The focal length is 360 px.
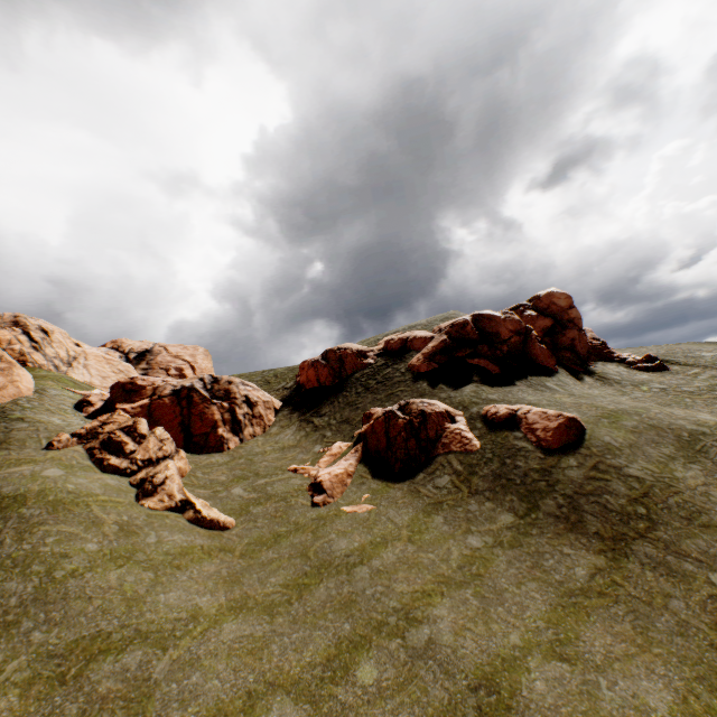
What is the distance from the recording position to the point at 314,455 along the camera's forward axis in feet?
78.0

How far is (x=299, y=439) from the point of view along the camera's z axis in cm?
2639

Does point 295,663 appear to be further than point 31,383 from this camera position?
No

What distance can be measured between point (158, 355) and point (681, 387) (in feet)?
216

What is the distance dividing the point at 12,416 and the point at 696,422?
3931 centimetres

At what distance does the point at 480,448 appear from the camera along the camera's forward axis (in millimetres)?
19328

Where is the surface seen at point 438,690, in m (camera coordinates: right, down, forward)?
(2.05, 8.49, 9.16)

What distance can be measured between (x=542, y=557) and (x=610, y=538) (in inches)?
103

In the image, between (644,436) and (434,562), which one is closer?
(434,562)

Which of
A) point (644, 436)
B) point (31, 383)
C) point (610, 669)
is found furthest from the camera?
point (31, 383)

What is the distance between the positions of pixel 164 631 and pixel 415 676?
7471 millimetres

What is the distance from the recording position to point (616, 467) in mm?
15961

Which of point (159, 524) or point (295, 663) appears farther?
point (159, 524)

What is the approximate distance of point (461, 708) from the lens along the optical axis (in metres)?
8.73

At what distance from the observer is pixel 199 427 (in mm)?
25859

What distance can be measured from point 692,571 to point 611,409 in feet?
36.0

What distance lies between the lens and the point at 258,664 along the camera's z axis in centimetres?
1011

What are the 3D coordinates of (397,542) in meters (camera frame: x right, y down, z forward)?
(1.61, 7.69, 14.96)

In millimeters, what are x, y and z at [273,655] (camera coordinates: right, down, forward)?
(-2452, 8621, 10391)

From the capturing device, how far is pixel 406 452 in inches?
796

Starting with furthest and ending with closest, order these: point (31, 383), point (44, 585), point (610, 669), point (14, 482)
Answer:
1. point (31, 383)
2. point (14, 482)
3. point (44, 585)
4. point (610, 669)

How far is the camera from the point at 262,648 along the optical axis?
10594 mm

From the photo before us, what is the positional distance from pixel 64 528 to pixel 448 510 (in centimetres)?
1547
